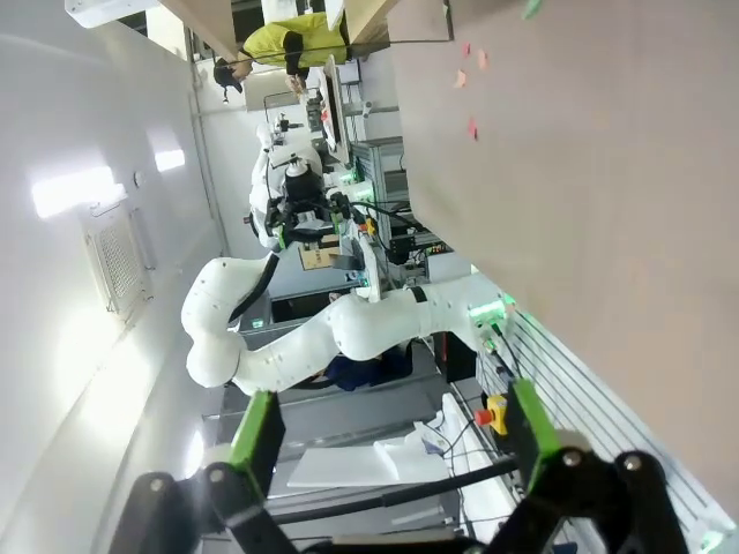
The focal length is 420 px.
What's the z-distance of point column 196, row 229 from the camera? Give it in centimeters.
461.6 centimeters

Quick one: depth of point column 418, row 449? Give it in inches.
41.5 inches

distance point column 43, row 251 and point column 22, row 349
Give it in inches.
22.6 inches

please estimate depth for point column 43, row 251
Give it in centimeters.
175.9 centimeters

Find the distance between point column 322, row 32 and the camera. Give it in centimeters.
204.6 centimeters

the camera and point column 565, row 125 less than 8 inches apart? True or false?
False

